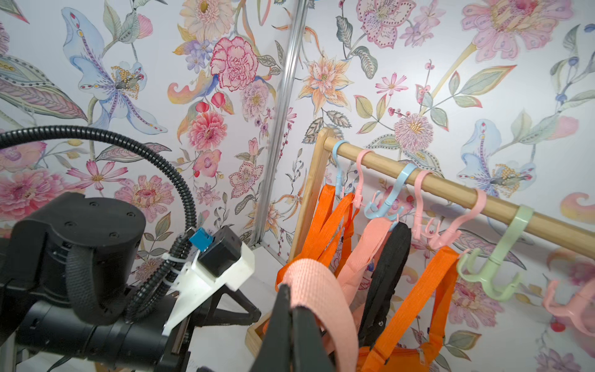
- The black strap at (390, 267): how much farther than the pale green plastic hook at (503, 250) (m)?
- 0.074 m.
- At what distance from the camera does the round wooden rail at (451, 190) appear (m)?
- 0.323 m.
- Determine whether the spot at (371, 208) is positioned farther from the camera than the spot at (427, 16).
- No.
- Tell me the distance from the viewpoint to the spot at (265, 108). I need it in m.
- 0.790 m.
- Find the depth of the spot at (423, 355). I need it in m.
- 0.461 m.
